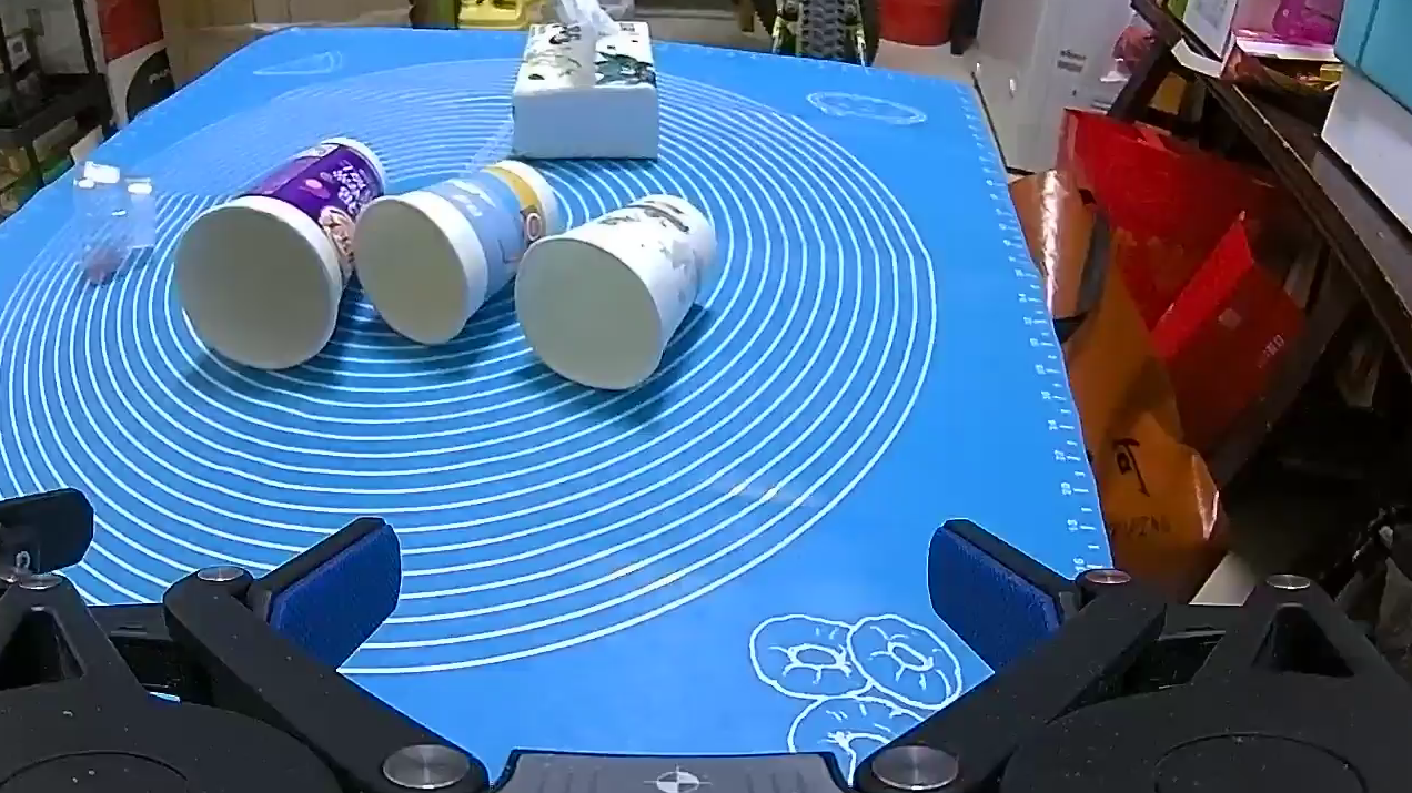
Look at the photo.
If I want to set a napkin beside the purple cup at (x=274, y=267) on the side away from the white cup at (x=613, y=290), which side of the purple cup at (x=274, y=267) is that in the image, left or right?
Left.

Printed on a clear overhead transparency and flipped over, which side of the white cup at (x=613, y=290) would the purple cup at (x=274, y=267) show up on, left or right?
Right.

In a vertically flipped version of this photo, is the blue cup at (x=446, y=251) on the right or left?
Left.

